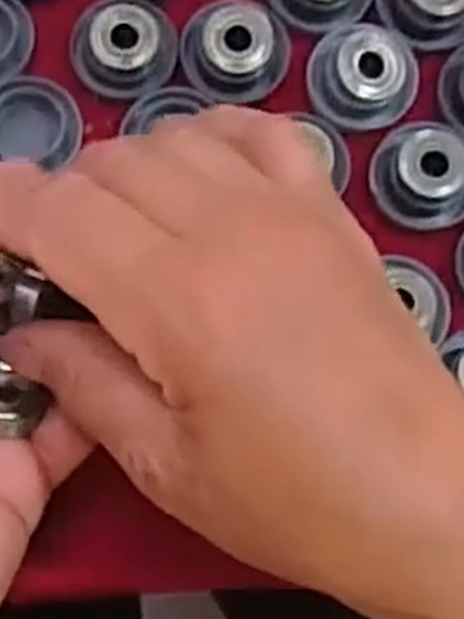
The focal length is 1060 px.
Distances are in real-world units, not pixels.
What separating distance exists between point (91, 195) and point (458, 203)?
0.150 meters

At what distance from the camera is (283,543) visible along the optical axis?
8.93 inches

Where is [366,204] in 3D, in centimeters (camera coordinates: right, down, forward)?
(4.0, -3.1, 34.1)

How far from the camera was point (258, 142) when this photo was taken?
0.267 m

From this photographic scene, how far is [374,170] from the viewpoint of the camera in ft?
1.118

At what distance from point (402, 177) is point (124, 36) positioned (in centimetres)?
9.4

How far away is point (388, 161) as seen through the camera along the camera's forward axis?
1.114 feet

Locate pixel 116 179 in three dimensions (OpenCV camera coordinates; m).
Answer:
(-0.026, -0.028, 0.239)

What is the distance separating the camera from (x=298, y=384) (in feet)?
0.723

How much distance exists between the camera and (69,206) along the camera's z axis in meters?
0.232

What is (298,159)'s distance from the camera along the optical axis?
268 mm

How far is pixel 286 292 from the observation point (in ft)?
0.738

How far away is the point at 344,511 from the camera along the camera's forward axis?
0.222m

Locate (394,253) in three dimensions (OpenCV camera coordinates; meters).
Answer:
(0.048, -0.016, 0.335)
